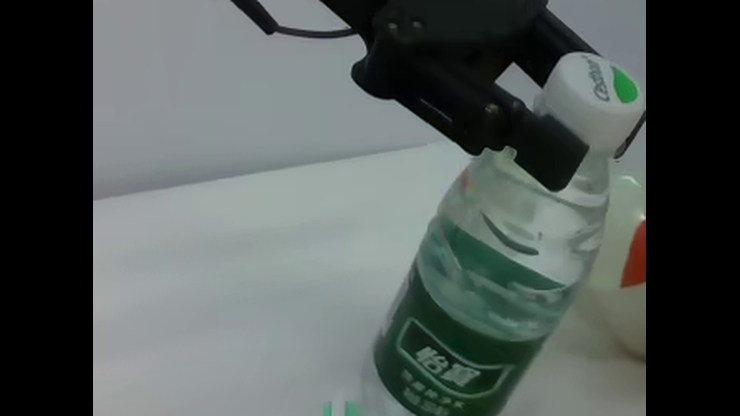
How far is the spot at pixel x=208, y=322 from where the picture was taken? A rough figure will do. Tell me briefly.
It's 572mm away.

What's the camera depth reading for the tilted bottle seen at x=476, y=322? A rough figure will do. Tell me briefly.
The camera is 360mm from the tilted bottle seen at x=476, y=322.

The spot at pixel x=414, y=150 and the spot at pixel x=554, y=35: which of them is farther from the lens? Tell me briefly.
The more distant is the spot at pixel x=414, y=150.

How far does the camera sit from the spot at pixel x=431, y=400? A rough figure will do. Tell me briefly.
Estimated at 386mm.

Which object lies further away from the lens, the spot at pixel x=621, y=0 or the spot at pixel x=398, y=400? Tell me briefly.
The spot at pixel x=621, y=0 is further away.

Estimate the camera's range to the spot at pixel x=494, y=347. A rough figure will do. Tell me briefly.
365mm from the camera.

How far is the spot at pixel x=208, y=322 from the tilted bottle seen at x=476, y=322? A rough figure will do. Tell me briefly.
~249mm

